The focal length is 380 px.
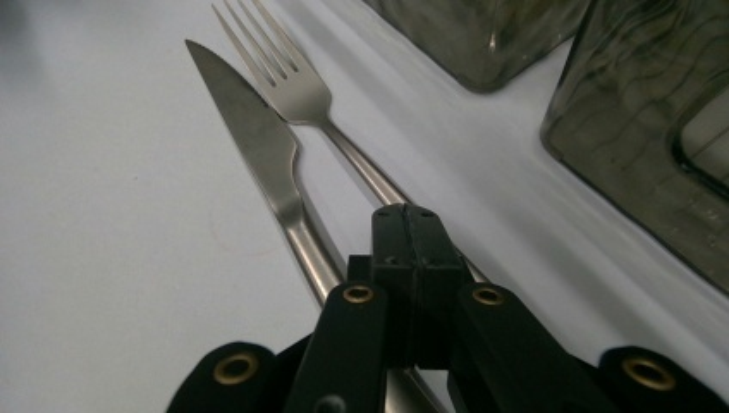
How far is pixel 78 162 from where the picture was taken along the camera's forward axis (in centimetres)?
16.6

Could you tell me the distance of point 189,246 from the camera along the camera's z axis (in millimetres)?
137

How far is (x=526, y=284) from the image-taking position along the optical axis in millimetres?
112

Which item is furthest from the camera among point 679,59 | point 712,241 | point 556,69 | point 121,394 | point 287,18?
point 287,18

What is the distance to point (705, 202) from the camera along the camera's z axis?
0.091 meters

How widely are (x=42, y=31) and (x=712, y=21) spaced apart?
0.297 metres

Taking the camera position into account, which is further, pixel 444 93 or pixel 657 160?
pixel 444 93

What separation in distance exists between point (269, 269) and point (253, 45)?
0.110 meters

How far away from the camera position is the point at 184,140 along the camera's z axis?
16.0cm

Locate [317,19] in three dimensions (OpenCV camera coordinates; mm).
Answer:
(-22, -88, 176)

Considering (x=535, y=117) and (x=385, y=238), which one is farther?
(x=535, y=117)

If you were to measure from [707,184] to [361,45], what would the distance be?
130mm

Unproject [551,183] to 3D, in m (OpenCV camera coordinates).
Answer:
(0.062, -0.008, 0.124)

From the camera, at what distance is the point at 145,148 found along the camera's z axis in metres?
0.162

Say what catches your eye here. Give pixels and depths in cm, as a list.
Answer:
- knife [251, 140]: 15.1 cm
- fork [296, 90]: 15.8 cm

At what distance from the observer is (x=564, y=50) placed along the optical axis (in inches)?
5.70

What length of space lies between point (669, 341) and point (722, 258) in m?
0.026

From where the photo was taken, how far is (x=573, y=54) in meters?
0.099
